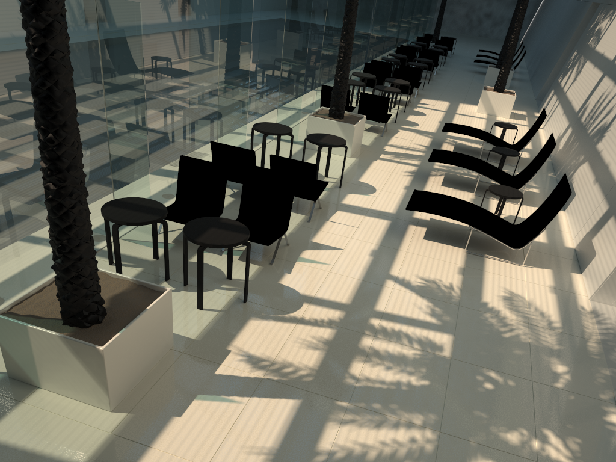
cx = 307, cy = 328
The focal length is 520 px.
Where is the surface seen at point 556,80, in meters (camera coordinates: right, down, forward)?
(8.13, -8.13, 17.18)

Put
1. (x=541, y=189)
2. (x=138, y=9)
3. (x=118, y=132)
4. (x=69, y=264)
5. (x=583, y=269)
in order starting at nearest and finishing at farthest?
(x=69, y=264), (x=138, y=9), (x=118, y=132), (x=583, y=269), (x=541, y=189)

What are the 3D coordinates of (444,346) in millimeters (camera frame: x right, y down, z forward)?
(1456, 188, 5604)

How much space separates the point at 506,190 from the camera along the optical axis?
858cm

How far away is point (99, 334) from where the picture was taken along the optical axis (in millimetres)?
4040

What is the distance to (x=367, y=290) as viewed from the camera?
6.38 m

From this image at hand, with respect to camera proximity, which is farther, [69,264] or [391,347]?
[391,347]

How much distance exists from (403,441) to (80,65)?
480 cm

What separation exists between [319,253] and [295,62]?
537cm

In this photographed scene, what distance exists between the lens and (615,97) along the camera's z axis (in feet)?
32.6

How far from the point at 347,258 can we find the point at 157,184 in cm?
282

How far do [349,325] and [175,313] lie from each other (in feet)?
6.09

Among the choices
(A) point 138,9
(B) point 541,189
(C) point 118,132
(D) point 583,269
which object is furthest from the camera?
(B) point 541,189

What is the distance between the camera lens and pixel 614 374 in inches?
219

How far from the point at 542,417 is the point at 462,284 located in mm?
2406

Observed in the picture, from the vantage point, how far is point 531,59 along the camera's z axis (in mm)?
27501

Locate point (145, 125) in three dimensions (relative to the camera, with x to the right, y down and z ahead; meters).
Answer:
(-1.78, -2.22, 5.74)

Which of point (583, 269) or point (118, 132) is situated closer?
point (118, 132)

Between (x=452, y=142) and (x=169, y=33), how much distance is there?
8.19m

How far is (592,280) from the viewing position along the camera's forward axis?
703 cm

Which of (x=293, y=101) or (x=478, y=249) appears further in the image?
(x=293, y=101)

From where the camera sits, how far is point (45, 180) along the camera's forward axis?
3485mm

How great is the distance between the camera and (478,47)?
1321 inches
